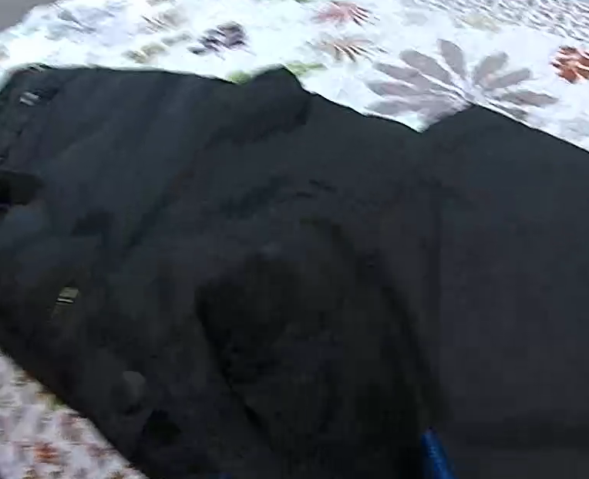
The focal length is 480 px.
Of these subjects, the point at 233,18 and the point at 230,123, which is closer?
the point at 230,123

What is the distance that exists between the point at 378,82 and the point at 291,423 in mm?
317

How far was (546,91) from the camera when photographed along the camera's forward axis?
1.215 feet

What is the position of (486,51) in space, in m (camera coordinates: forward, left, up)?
(0.435, -0.192, 0.202)

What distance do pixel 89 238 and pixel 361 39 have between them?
35.1cm

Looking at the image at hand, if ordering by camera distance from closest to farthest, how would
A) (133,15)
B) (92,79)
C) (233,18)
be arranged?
1. (92,79)
2. (233,18)
3. (133,15)

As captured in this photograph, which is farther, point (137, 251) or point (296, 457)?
point (137, 251)

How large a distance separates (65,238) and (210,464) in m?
0.18

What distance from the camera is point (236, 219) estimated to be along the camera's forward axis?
0.837 ft

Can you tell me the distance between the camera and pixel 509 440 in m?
0.16

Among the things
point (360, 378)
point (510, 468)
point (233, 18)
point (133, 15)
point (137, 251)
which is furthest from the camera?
point (133, 15)

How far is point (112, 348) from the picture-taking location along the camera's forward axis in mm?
220

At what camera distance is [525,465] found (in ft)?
0.49

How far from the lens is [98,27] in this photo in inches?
24.80

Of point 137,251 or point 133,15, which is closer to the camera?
point 137,251

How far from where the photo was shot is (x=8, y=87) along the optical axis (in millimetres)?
419

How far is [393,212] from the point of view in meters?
0.24

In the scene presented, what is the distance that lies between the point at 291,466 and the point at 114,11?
29.72 inches

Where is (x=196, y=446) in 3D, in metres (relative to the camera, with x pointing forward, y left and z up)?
(0.180, 0.042, -0.084)

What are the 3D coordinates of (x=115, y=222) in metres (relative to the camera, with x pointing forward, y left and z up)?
(0.280, 0.111, 0.013)

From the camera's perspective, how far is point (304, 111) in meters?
0.32

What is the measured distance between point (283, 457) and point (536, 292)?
0.14m

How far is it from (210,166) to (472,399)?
8.13 inches
